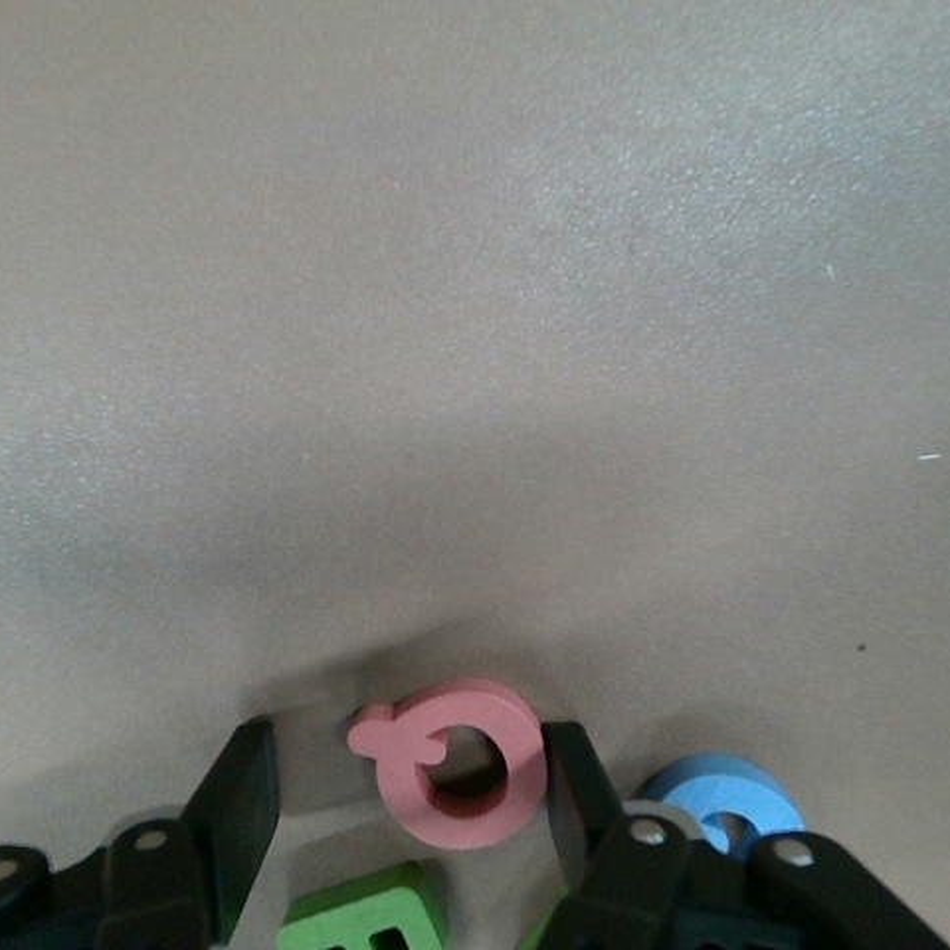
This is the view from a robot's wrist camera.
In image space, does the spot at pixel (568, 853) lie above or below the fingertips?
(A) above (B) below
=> (B) below
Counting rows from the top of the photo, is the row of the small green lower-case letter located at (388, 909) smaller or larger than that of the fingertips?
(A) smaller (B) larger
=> (B) larger
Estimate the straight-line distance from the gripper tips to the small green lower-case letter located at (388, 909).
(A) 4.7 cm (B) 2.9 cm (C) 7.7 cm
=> (B) 2.9 cm
